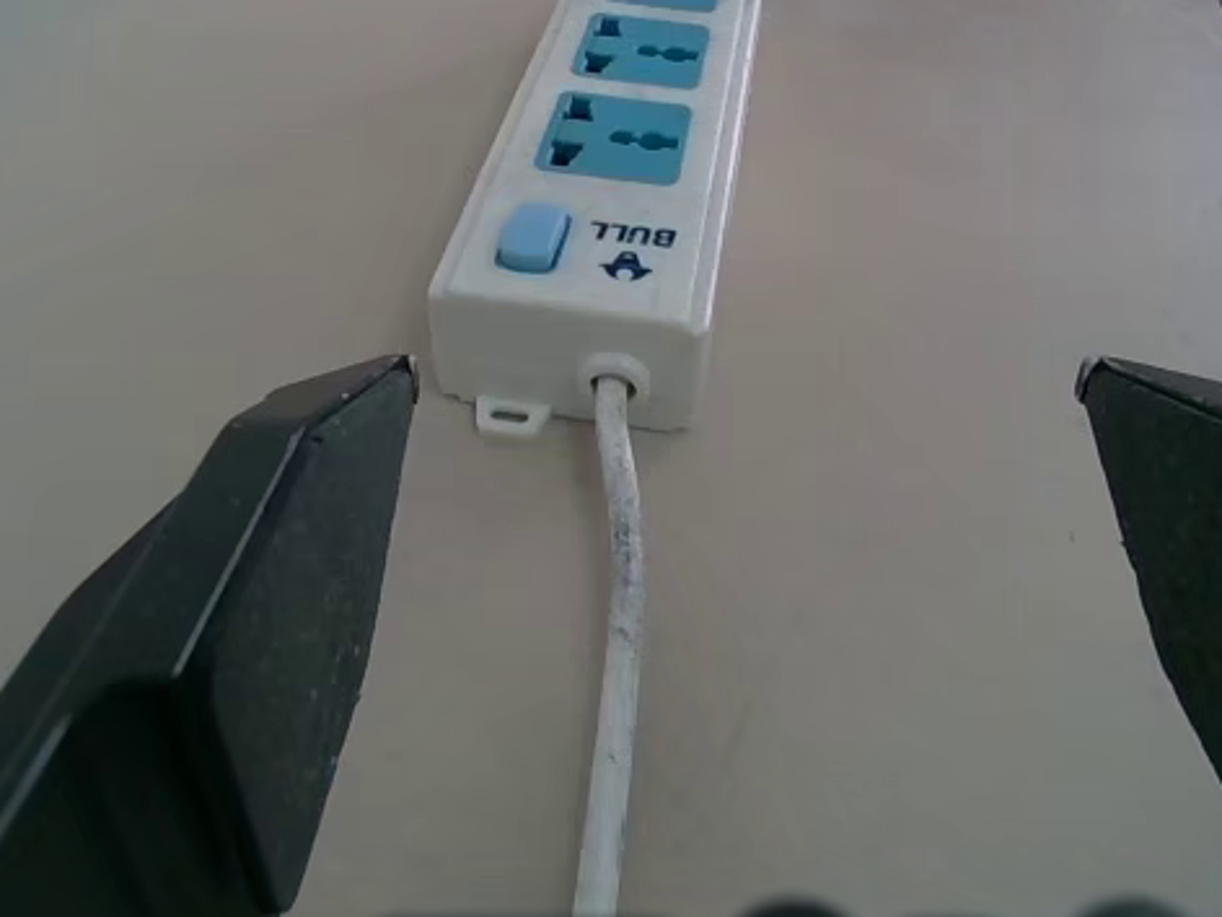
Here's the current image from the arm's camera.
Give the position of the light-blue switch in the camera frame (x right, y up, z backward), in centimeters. (-2.2, 1.6, -20.3)
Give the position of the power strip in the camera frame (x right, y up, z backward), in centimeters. (-1.4, 0.8, -19.9)
